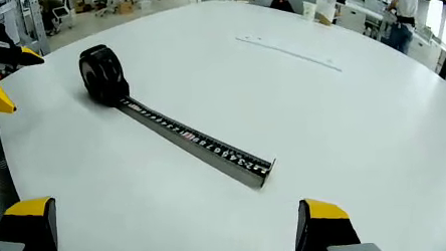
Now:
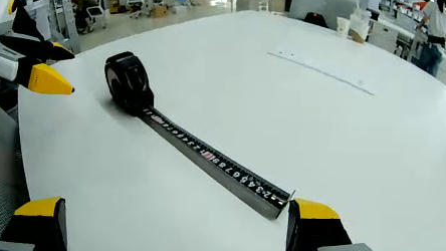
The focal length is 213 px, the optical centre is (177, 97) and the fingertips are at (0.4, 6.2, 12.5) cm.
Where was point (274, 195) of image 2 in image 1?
[257, 165]
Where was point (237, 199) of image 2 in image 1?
[219, 172]
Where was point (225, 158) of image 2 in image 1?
[204, 136]
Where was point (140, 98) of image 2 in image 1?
[115, 89]
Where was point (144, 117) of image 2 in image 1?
[121, 107]
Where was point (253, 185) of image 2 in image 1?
[234, 158]
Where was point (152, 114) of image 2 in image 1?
[129, 103]
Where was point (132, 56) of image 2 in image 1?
[105, 48]
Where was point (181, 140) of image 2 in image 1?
[159, 124]
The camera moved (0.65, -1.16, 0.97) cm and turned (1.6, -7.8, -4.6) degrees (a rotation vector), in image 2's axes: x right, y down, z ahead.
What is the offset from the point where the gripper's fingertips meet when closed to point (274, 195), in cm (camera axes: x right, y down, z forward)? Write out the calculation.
Match in image 1: (257, 165)
Lens distortion: too large to triangulate
Estimated depth ~ 17.1 cm
Right of the camera ~ 9.2 cm
Down from the camera ~ 9.3 cm
From the fingertips = (right, down, depth) - fingertips = (9.2, 9.3, 17.1) - (0.4, 6.2, 12.5) = (8.8, 3.1, 4.6) cm
If I closed now, would that point be between the fingertips? no
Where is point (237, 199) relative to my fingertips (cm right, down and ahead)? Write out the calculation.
Match in image 1: (219, 172)
Lens distortion: too large to triangulate
Estimated depth ~ 18.8 cm
Right of the camera ~ 6.0 cm
Down from the camera ~ 10.1 cm
From the fingertips = (right, down, depth) - fingertips = (6.0, 10.1, 18.8) - (0.4, 6.2, 12.5) = (5.6, 3.9, 6.3) cm
If I closed now, would that point be between the fingertips? no
